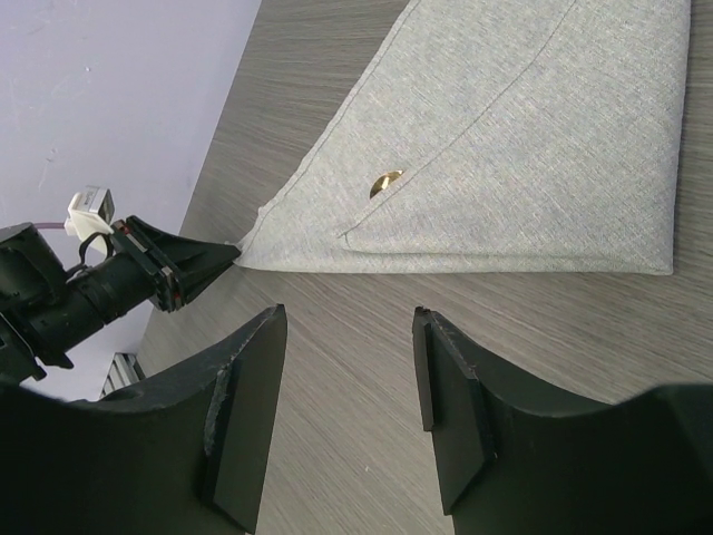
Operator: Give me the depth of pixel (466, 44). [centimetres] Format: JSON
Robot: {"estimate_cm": 34.0}
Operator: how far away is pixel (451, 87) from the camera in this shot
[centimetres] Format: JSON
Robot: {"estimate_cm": 34.3}
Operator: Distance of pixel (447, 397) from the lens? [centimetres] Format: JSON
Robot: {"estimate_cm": 10.3}
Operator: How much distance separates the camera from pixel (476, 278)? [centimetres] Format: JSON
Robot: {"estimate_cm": 30.3}
